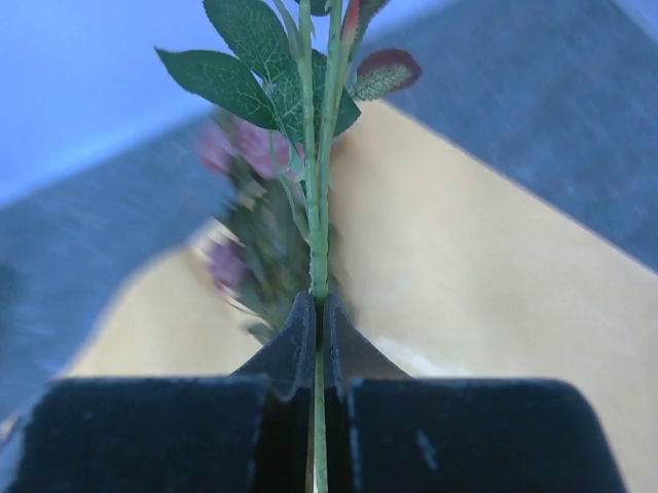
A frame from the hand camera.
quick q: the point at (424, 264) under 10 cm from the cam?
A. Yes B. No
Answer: B. No
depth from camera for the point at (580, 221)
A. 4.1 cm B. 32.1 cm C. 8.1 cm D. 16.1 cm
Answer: B. 32.1 cm
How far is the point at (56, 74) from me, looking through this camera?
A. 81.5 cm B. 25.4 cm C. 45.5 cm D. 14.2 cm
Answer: C. 45.5 cm
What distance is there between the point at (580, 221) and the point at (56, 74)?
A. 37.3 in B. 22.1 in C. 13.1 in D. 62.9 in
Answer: B. 22.1 in
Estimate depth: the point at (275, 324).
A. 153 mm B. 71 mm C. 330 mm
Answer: C. 330 mm
